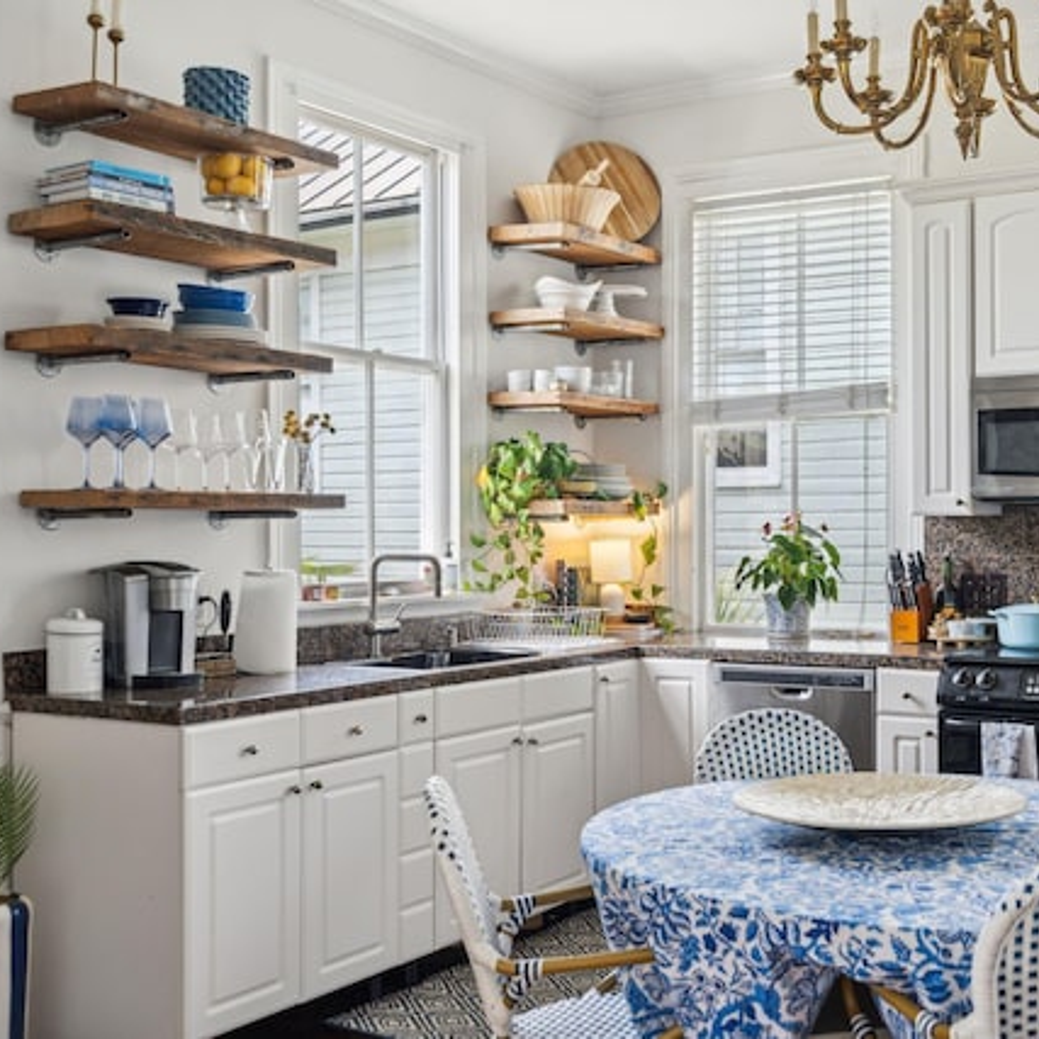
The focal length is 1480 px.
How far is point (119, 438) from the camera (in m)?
3.72
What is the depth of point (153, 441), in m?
3.81
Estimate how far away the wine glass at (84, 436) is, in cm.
371.1
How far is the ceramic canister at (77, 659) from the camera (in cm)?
367.8
